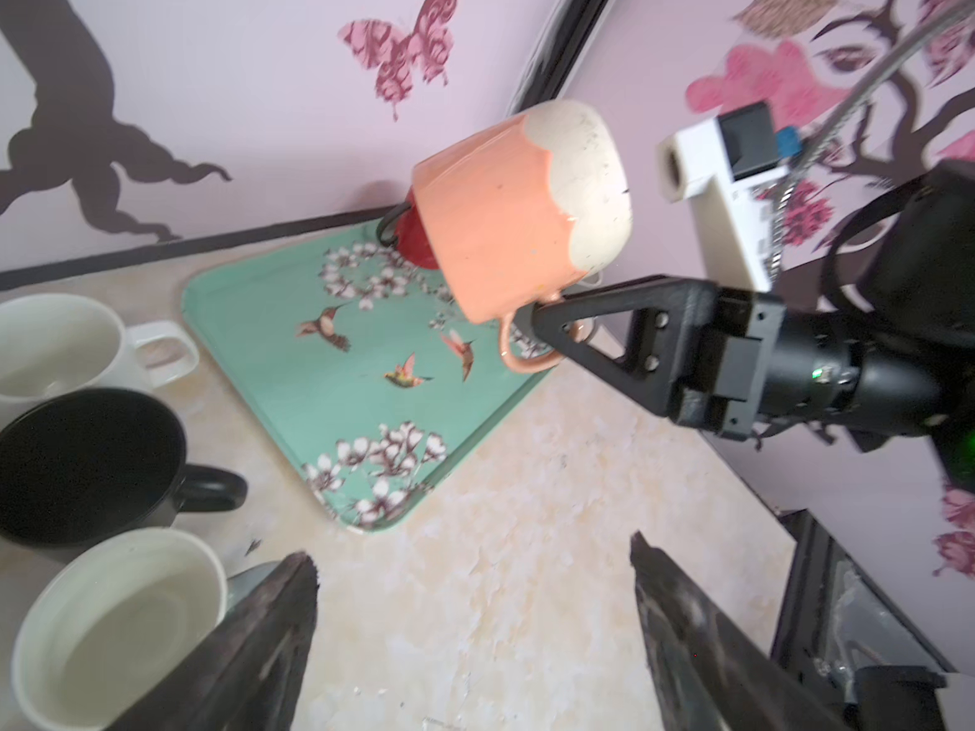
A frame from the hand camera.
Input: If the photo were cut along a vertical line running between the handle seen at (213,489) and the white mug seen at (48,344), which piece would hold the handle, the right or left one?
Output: right
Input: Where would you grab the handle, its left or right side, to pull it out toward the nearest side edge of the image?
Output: left
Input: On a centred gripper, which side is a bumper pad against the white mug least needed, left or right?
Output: right
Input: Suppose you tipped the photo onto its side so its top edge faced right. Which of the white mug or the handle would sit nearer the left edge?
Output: the handle
